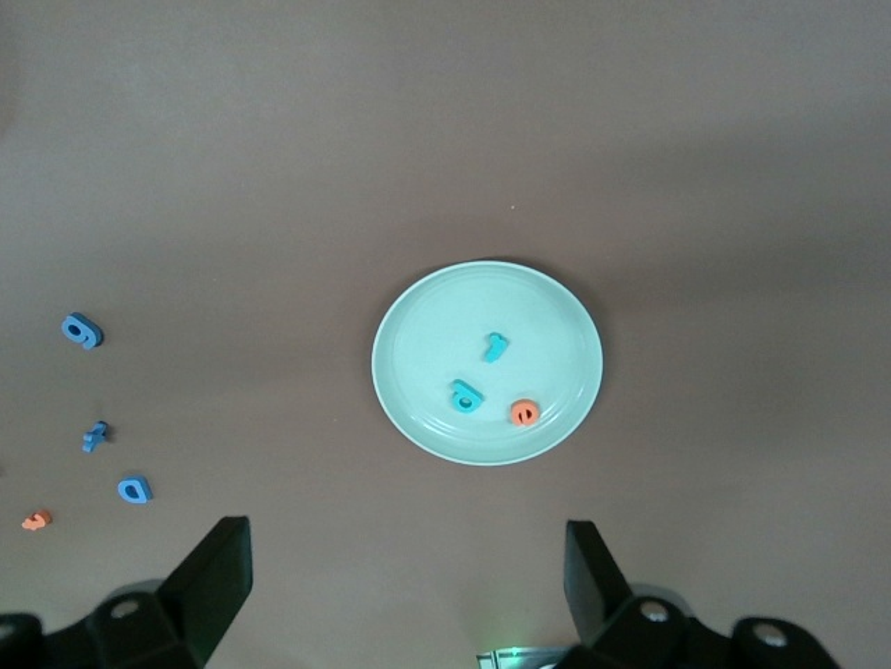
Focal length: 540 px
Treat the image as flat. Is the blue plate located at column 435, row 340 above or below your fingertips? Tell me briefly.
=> In the image, the blue plate located at column 435, row 340 is above the fingertips.
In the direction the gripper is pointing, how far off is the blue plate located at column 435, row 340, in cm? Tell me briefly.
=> Looks like 32.0 centimeters.
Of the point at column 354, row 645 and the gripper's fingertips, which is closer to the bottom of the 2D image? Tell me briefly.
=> The point at column 354, row 645 is nearer the bottom of the 2D image than the gripper's fingertips.
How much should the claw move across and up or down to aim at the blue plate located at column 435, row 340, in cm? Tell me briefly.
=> 0.2 centimeters right and 1.9 centimeters up.
